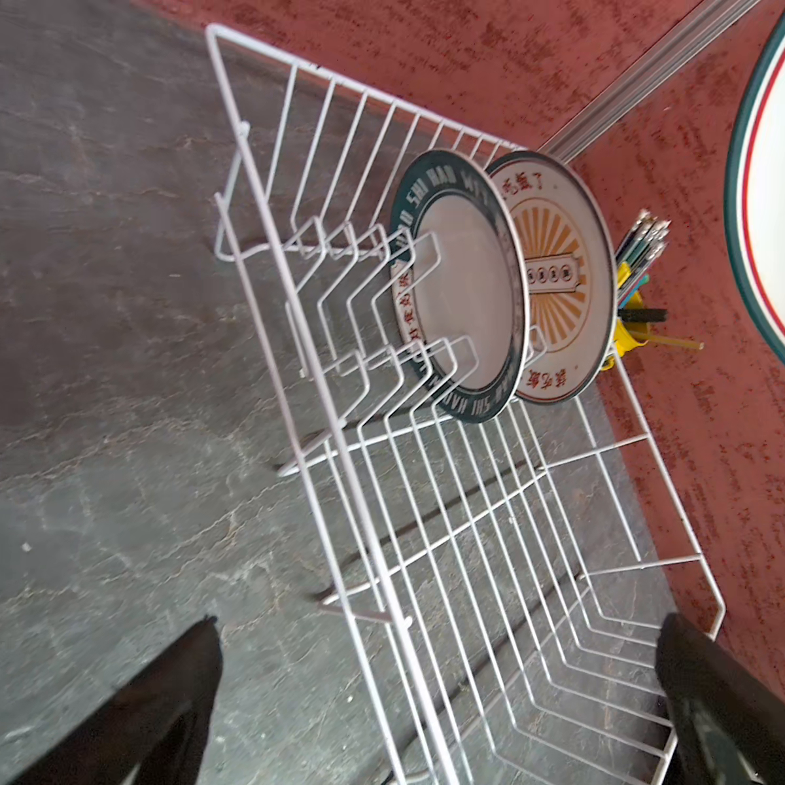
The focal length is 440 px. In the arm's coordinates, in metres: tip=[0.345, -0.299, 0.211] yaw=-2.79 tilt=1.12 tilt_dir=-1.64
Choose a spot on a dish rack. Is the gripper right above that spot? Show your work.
Dish rack: at (498, 595)
Going straight down, the gripper lands at: (180, 649)
Error right in the picture ≈ 0.236 m
Error up in the picture ≈ 0.036 m
Picture right, in the arm's axes = (cos(yaw), sin(yaw)) = (cos(-2.79), sin(-2.79)) = (-0.939, -0.344)
Picture up, in the arm's axes = (-sin(yaw), cos(yaw)) = (0.344, -0.939)
Move = error right × picture right + error up × picture up = 0.236 × (-0.939, -0.344) + 0.036 × (0.344, -0.939) = (-0.209, -0.115) m
Target = tip + move = (0.345, -0.299) + (-0.209, -0.115) = (0.136, -0.414) m
Length of the move = √((-0.209)² + (-0.115)²) = 0.239 m
Lined up (within 0.02 m)? 0.239 ≥ 0.02, so no
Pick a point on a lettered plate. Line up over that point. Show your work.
Lettered plate: at (459, 296)
Going straight down, the gripper lands at: (180, 649)
Error right in the picture ≈ 0.111 m
Error up in the picture ≈ 0.214 m
Picture right, in the arm's axes = (cos(yaw), sin(yaw)) = (cos(-2.79), sin(-2.79)) = (-0.939, -0.344)
Picture up, in the arm's axes = (-sin(yaw), cos(yaw)) = (0.344, -0.939)
Move = error right × picture right + error up × picture up = 0.111 × (-0.939, -0.344) + 0.214 × (0.344, -0.939) = (-0.031, -0.239) m
Target = tip + move = (0.345, -0.299) + (-0.031, -0.239) = (0.314, -0.538) m
Length of the move = √((-0.031)² + (-0.239)²) = 0.241 m
Lined up before the move (within 0.02 m)? 0.241 ≥ 0.02, so no
